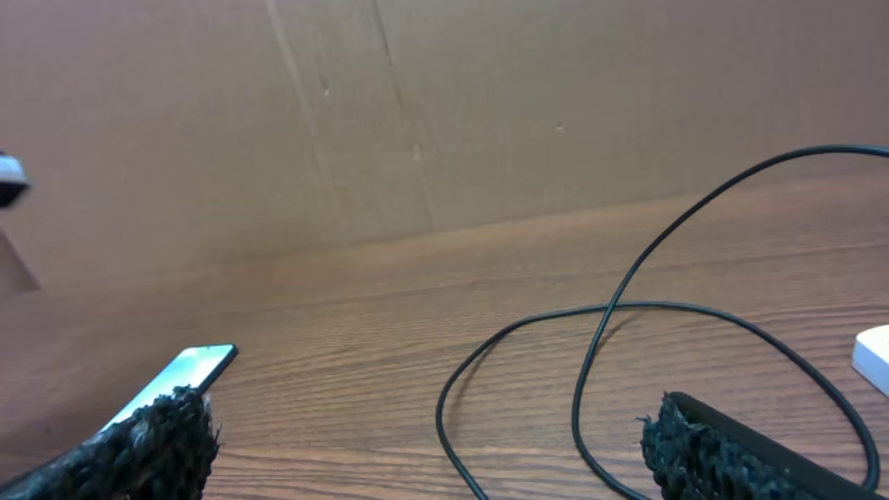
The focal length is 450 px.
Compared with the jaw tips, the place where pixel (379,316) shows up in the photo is higher.
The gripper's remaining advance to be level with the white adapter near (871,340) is 15.7 centimeters.
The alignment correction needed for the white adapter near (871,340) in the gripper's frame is 26.5 centimeters to the right and 9.5 centimeters down.
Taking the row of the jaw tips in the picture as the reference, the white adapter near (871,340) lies above it.
